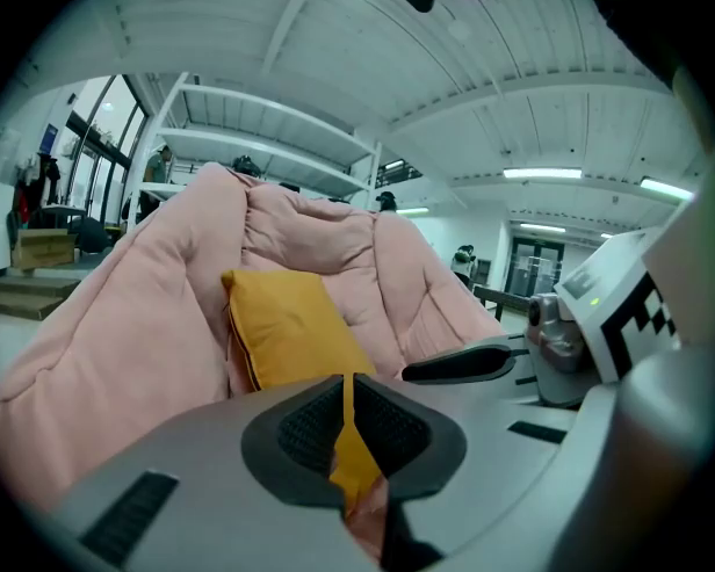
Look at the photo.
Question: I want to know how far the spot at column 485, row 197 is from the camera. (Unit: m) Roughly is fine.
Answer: approx. 3.69 m

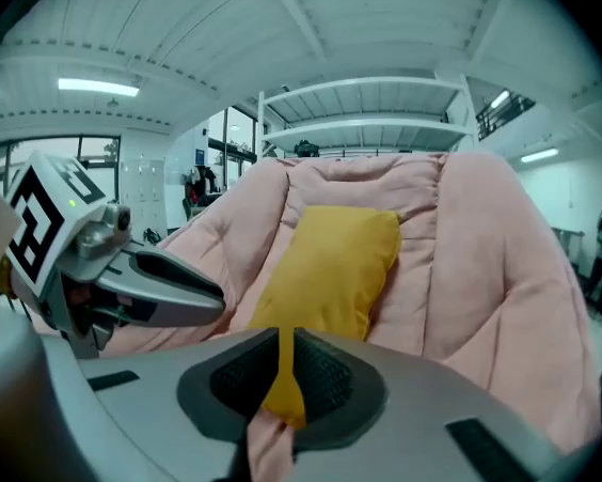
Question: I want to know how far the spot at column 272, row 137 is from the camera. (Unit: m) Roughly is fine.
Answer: approx. 1.46 m

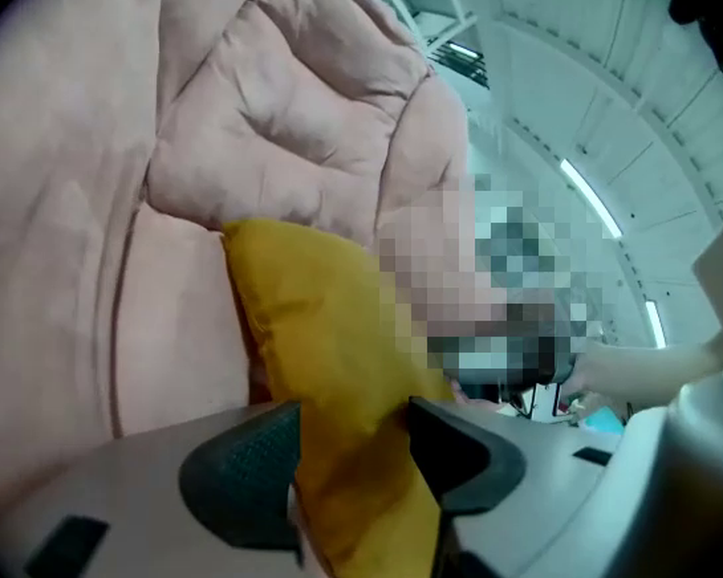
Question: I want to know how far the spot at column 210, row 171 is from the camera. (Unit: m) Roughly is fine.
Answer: approx. 0.16 m

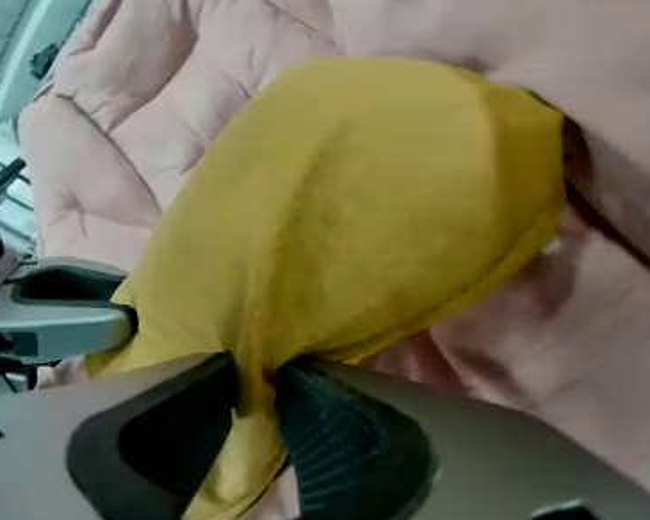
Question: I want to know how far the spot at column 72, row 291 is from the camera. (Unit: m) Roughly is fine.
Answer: approx. 0.15 m

